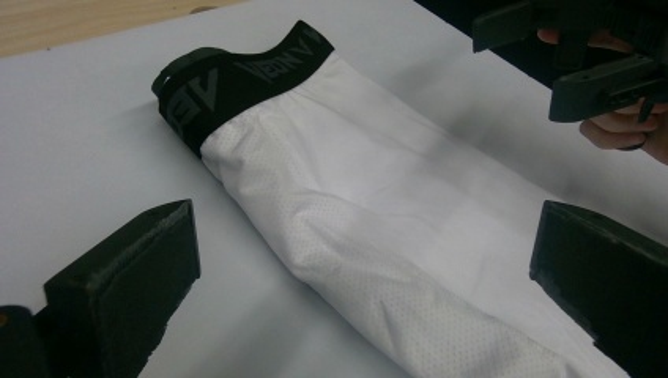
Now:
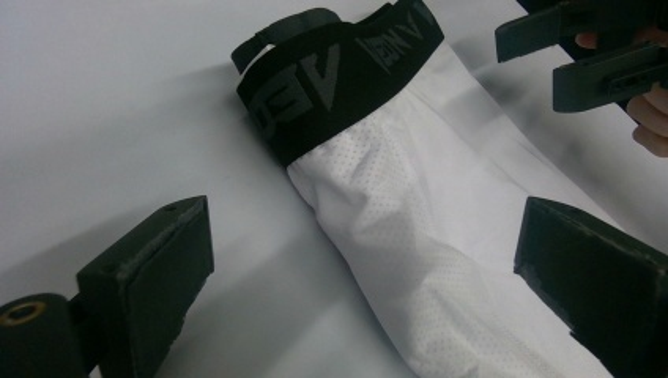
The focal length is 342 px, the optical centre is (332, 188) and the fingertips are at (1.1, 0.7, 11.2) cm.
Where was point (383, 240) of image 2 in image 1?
[260, 188]
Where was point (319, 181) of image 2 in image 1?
[218, 161]
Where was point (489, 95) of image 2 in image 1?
[381, 88]
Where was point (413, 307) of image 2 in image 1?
[286, 230]
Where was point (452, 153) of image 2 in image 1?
[341, 133]
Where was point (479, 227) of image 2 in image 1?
[367, 183]
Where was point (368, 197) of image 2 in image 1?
[243, 161]
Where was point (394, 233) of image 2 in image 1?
[268, 183]
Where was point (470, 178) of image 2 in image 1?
[358, 148]
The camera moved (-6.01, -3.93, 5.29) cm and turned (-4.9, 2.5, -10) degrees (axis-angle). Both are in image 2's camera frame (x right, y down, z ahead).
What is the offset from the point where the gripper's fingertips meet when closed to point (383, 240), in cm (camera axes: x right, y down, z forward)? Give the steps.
Match in image 1: (260, 188)
Lens distortion: small
Without the rotation = (260, 188) rotated by (4.9, -2.5, 10) degrees = (248, 145)
Disparity in x = 248 - 383 = -135 px
Pixels from centre = 248 - 332 = -84 px
Depth = (focal length · move right - pixels from centre · move ahead) / disparity = (342 · (-6.01) - (-84) · 5.29) / (-135) = (-2055.42 - (-444.36)) / (-135) = -1611.06 / (-135) = 11.9 cm
Right of the camera = (x - centre x) · depth / focal length = (383 - 332) · 11.9 / 342 = 1.8 cm
Down from the camera = (y - centre y) · depth / focal length = (240 - 188) · 11.9 / 342 = 1.8 cm
From the fingertips = (right, down, depth) - fingertips = (1.8, 1.8, 11.9) - (1.1, 0.7, 11.2) = (0.7, 1.1, 0.7) cm
If I closed now, would that point be between the fingertips? maybe
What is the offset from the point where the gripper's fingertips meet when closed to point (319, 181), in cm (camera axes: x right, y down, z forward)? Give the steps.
Match in image 1: (218, 161)
Lens distortion: small
Without the rotation = (218, 161) rotated by (4.9, -2.5, 10) degrees = (209, 109)
Disparity in x = 209 - 319 = -110 px
Pixels from centre = 209 - 332 = -123 px
Depth = (focal length · move right - pixels from centre · move ahead) / disparity = (342 · (-6.01) - (-123) · 5.29) / (-110) = (-2055.42 - (-650.67)) / (-110) = -1404.75 / (-110) = 12.8 cm
Right of the camera = (x - centre x) · depth / focal length = (319 - 332) · 12.8 / 342 = -0.5 cm
Down from the camera = (y - centre y) · depth / focal length = (181 - 188) · 12.8 / 342 = -0.3 cm
From the fingertips = (right, down, depth) - fingertips = (-0.5, -0.3, 12.8) - (1.1, 0.7, 11.2) = (-1.6, -1.0, 1.6) cm
If I closed now, would that point be between the fingertips? no
